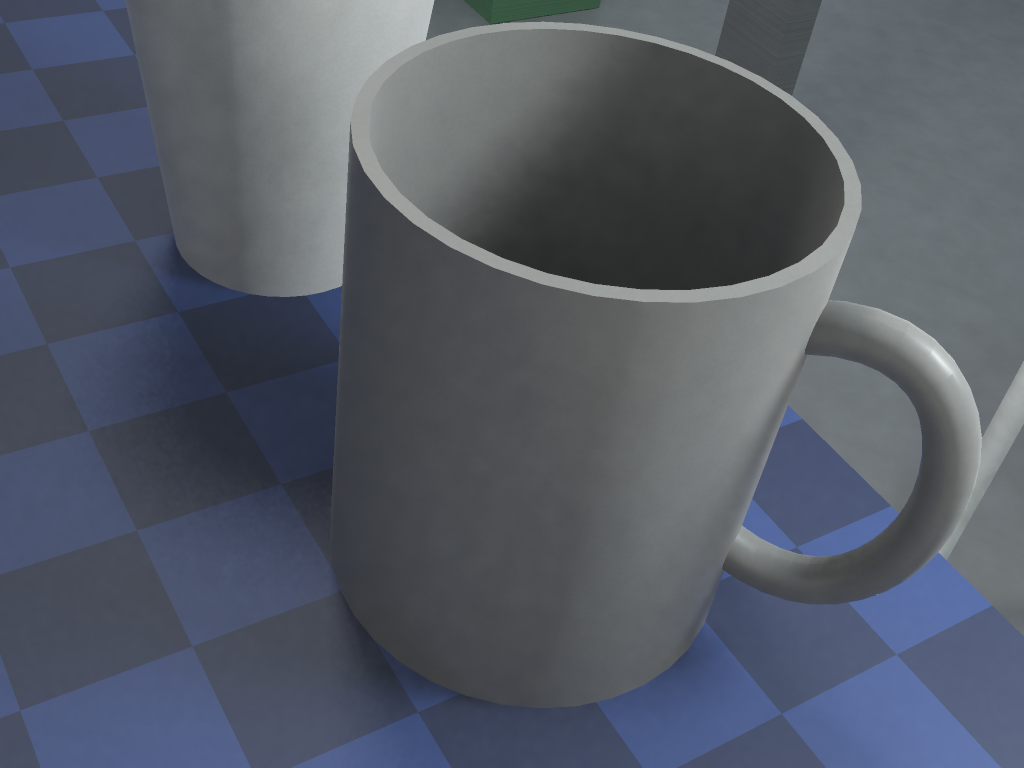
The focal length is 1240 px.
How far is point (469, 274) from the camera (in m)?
0.19
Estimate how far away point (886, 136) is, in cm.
233.0
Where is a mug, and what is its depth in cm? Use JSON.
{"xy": [586, 409], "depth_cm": 19.9}
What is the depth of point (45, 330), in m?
0.32
